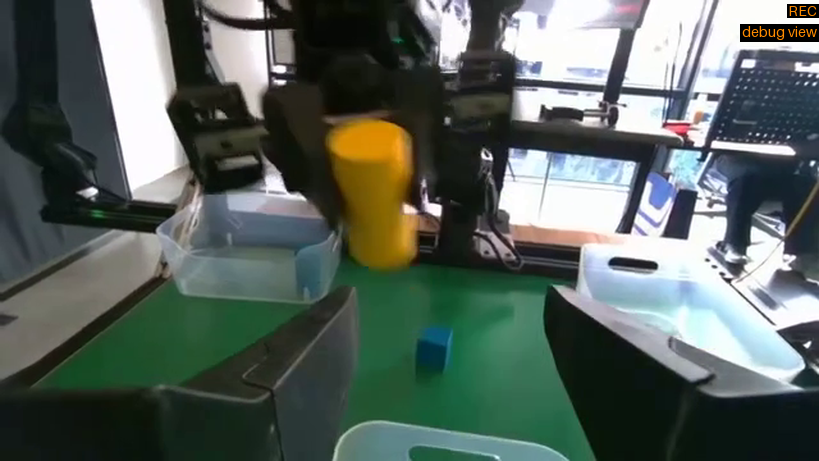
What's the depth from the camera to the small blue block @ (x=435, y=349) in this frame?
About 398mm.
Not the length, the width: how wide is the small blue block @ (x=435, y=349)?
About 32mm.
